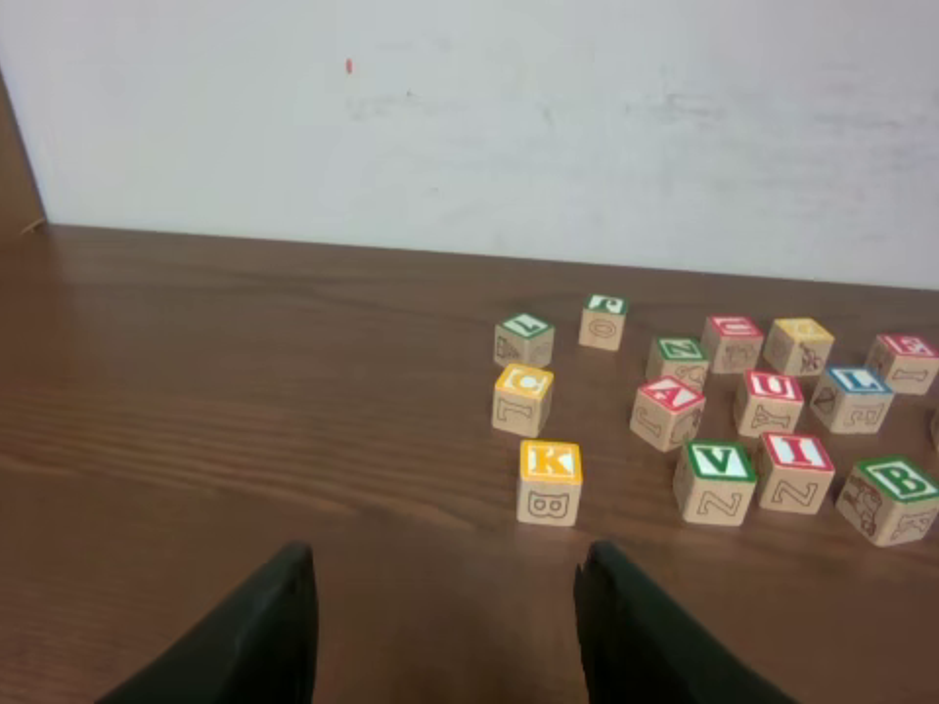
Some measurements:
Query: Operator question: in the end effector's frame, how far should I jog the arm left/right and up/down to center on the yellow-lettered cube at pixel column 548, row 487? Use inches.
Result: 2.1 inches to the right, 4.8 inches down
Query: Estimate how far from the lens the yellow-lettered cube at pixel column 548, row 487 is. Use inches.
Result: 12.2 inches
